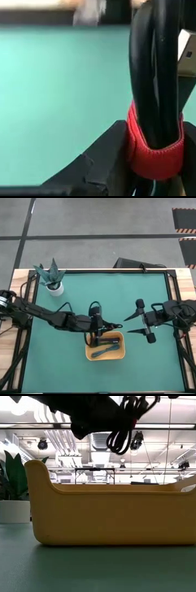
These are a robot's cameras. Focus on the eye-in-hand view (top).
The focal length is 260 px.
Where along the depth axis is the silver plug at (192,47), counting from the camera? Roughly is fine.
Around 4 inches

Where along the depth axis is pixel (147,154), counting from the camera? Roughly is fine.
Around 3 inches

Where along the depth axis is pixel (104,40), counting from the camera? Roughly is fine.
Around 21 inches

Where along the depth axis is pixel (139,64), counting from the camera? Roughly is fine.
Around 3 inches

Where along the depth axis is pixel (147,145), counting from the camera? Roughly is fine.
Around 3 inches

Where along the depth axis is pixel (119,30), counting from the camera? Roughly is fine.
Around 21 inches

